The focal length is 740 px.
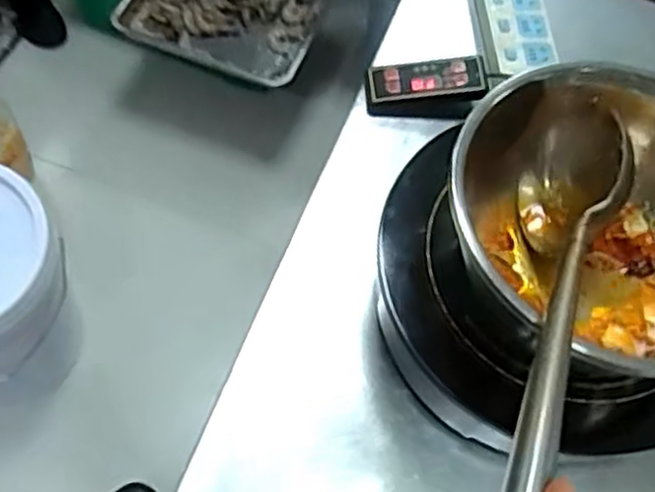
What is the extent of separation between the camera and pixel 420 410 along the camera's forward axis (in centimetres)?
65.4

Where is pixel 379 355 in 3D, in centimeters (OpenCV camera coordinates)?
(4.8, 10.0, 67.0)

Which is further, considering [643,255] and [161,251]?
[161,251]

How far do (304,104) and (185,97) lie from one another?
0.305 meters

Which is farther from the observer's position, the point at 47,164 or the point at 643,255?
the point at 47,164

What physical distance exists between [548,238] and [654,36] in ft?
1.294

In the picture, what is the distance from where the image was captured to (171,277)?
5.591ft

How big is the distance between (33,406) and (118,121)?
749 millimetres

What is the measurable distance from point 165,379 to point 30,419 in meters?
0.269

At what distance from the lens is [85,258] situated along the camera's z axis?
168.8 cm

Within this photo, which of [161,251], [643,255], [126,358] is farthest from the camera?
[161,251]

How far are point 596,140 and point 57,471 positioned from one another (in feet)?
3.974

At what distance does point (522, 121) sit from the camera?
0.605 m

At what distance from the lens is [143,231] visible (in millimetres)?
1758

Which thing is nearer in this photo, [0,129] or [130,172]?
[0,129]

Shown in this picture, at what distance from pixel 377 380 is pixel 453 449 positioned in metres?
0.091

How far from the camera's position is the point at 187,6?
164.3cm

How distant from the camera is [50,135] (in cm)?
179.8

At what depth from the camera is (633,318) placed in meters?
0.592

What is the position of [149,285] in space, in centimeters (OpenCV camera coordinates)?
(-40.3, 9.0, 168.2)

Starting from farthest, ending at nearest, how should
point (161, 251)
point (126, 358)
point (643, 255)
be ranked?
1. point (161, 251)
2. point (126, 358)
3. point (643, 255)

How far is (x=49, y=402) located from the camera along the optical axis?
4.887 feet

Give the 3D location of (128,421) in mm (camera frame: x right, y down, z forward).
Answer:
(-400, 354, 1481)
